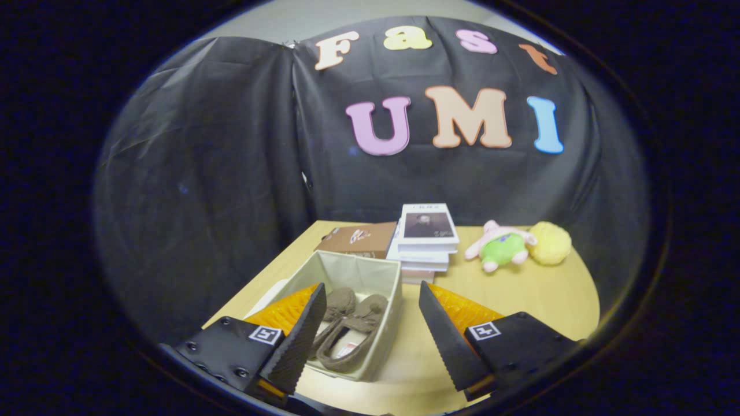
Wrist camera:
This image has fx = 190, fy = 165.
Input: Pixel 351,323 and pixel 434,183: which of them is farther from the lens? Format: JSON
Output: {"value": "pixel 434,183"}
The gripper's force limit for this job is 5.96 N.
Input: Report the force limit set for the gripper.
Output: The gripper's force limit is 5.96 N.
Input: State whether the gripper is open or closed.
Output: It is open.
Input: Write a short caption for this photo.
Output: A gripper reaches toward a box of brown shoes on a table, with books and a plush toy behind it.
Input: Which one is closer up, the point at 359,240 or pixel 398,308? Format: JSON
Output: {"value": "pixel 398,308"}
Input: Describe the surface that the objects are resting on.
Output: They are on a light wood-coloured table in front of a black cloth backdrop.
